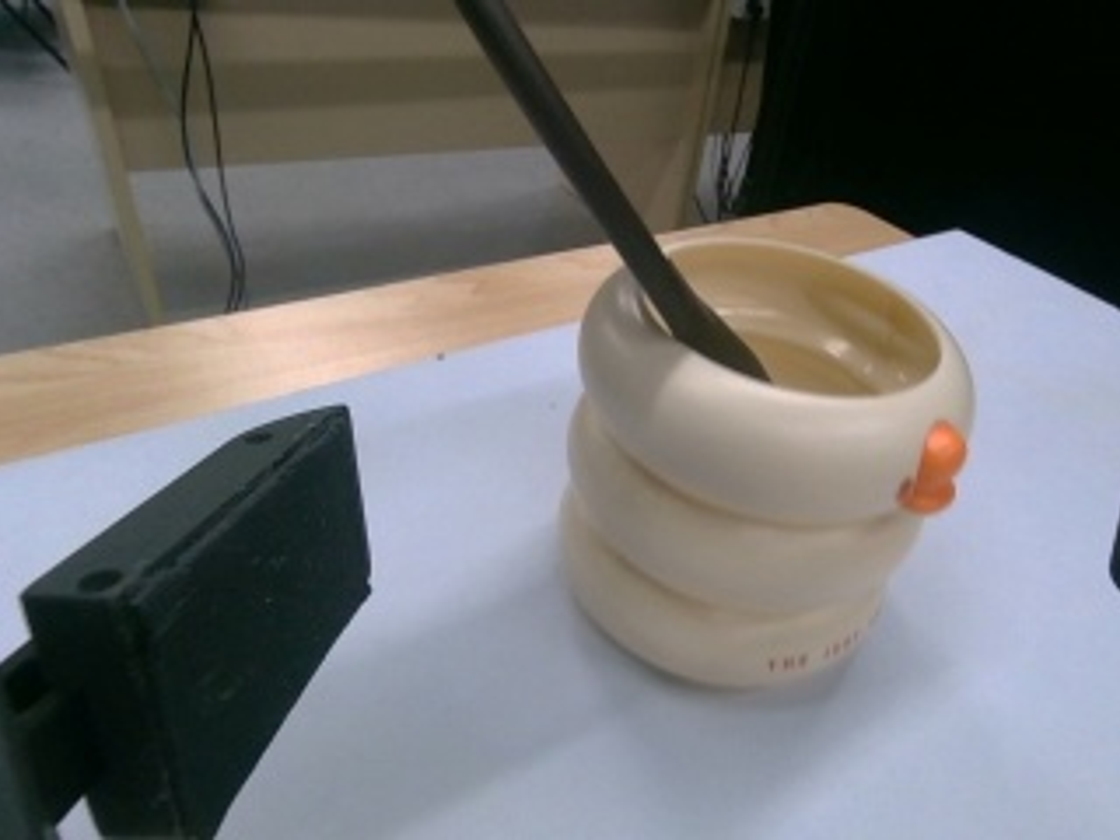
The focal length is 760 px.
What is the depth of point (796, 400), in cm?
16.2
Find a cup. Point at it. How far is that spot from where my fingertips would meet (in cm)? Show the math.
Where the fingertips would meet: pixel (722, 470), depth: about 11.4 cm
Cup: pixel (754, 495), depth: about 16.9 cm
Ahead = object depth - fingertip depth = 16.9 - 11.4 = 5.5 cm
Right of the fingertips: about 1.2 cm
Down from the fingertips: about 0.9 cm
Total distance = sqrt(ahead^2 + right^2 + down^2) = sqrt(5.5^2 + 1.2^2 + 0.9^2) = 5.7 cm
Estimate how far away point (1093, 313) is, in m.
0.46
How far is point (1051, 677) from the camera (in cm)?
24.0
